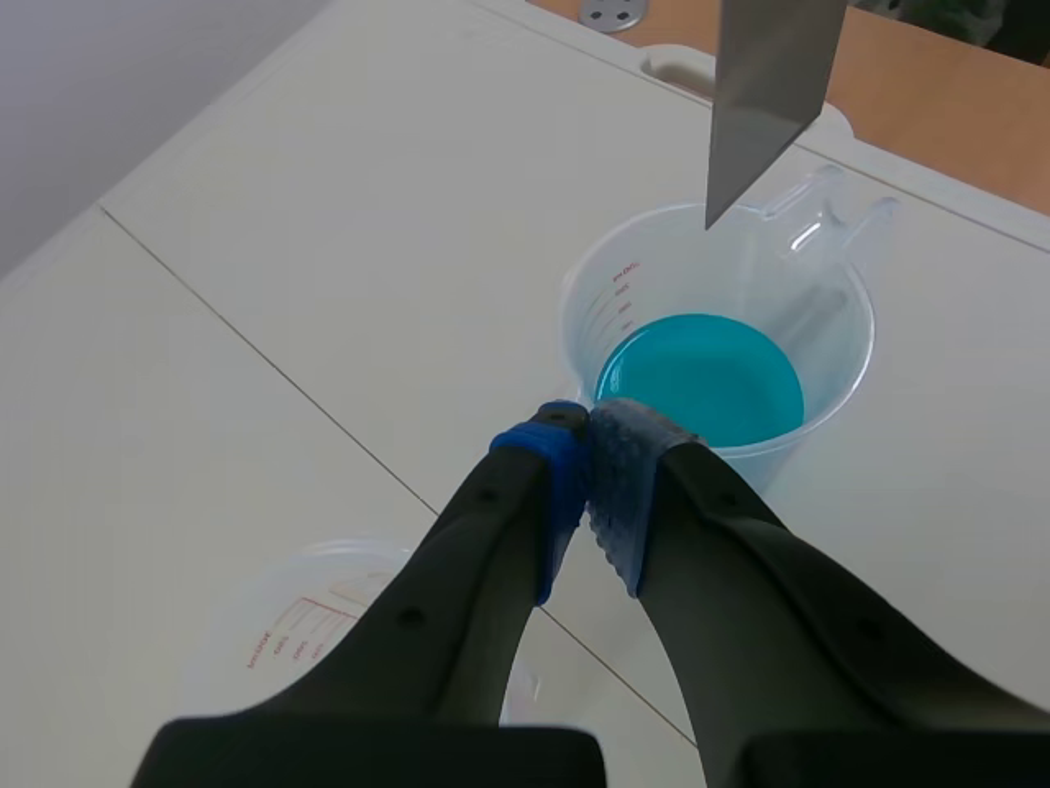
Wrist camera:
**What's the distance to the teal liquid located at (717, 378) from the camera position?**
26 cm.

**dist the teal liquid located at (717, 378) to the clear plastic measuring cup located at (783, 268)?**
5 cm.

